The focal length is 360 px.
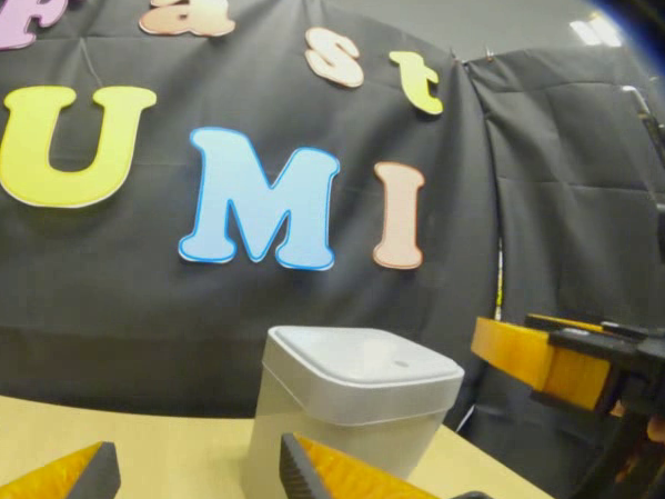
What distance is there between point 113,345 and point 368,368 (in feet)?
1.725

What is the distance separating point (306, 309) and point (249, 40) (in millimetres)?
769

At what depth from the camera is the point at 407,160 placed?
3.165ft

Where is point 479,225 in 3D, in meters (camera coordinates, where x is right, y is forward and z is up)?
(0.498, 1.112, 0.101)

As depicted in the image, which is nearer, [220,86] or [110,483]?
[110,483]

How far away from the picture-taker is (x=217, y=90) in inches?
27.85

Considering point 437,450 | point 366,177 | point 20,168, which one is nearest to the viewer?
point 20,168

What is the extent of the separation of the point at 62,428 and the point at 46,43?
0.986 metres

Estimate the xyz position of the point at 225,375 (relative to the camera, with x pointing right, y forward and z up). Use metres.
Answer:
(-0.221, 0.708, -0.313)

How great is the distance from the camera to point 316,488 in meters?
0.095

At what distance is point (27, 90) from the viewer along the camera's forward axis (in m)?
0.486

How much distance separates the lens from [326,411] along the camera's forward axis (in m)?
0.322

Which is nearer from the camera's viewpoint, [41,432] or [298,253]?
[41,432]

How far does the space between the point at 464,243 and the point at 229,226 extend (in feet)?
2.403

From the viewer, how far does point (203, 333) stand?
0.682 meters

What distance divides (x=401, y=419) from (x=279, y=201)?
1.789 feet

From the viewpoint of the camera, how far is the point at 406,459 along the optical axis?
0.384 metres

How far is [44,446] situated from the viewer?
358mm

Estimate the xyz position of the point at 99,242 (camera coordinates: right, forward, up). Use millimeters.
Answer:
(-441, 576, 25)

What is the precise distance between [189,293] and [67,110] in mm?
528

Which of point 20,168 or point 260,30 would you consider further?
point 260,30

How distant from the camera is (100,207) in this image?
1.897 ft

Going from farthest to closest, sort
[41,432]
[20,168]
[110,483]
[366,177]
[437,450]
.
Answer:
1. [366,177]
2. [437,450]
3. [20,168]
4. [41,432]
5. [110,483]
